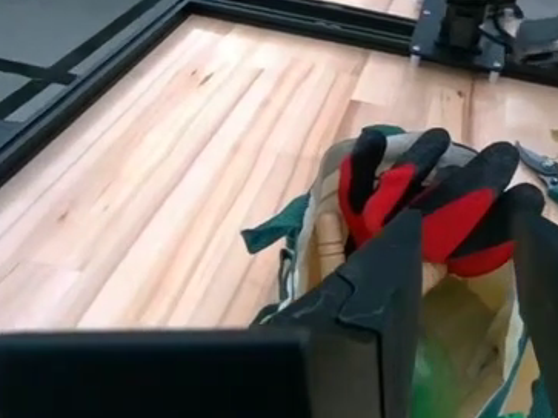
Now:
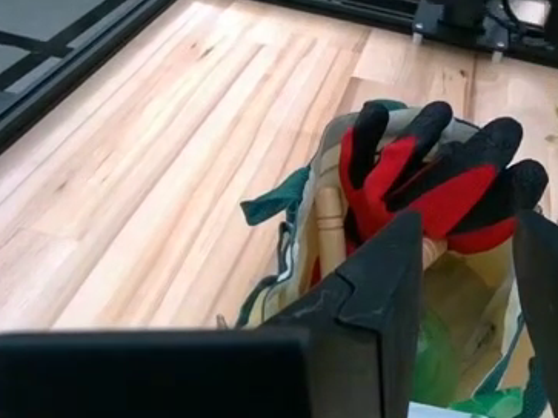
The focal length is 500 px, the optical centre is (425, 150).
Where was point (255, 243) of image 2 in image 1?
[256, 272]
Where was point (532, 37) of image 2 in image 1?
[530, 60]
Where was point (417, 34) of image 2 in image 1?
[414, 56]
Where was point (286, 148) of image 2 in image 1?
[286, 174]
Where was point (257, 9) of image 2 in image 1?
[256, 35]
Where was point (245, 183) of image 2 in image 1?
[245, 211]
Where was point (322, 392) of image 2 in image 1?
on the gripper
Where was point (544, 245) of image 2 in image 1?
on the gripper
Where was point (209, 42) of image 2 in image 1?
[209, 68]
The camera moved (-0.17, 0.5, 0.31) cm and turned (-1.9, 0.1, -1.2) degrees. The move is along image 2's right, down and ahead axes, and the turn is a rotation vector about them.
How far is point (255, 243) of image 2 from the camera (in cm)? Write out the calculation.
Same point in image 1: (256, 272)
Lens distortion: small
Without the rotation = (256, 272) rotated by (1.9, -0.1, 1.2) degrees = (254, 251)
Parallax in y = 251 − 243 = 8 px, too small to triangulate
Depth by eye ≈ 39.6 cm
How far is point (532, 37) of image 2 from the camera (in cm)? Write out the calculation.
Same point in image 1: (530, 60)
Lens distortion: small
Without the rotation = (530, 60) rotated by (1.9, -0.1, 1.2) degrees = (532, 45)
Parallax in y = 45 − 37 = 8 px, too small to triangulate
Depth by eye ≈ 67.4 cm
